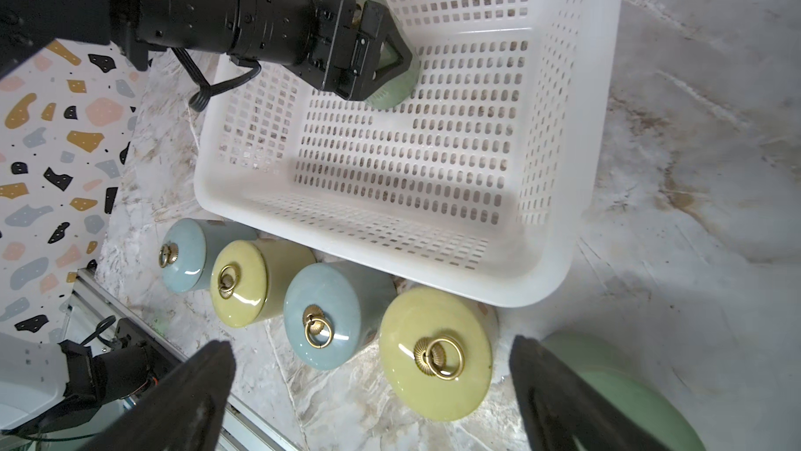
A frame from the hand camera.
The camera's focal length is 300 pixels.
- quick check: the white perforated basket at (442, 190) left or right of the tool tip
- Should be right.
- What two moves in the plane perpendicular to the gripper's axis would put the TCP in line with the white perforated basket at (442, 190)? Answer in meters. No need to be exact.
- Shift 0.07 meters to the right and 0.05 meters down.
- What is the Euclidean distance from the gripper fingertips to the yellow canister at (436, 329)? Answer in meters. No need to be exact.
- That's about 0.12 meters.
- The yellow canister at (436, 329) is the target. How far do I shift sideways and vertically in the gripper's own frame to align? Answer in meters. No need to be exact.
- The sideways and vertical offset from the gripper's axis to the yellow canister at (436, 329) is 0.04 meters to the right and 0.08 meters down.
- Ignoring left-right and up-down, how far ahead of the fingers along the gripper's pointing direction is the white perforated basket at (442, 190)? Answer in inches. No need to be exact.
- The white perforated basket at (442, 190): 8 inches.
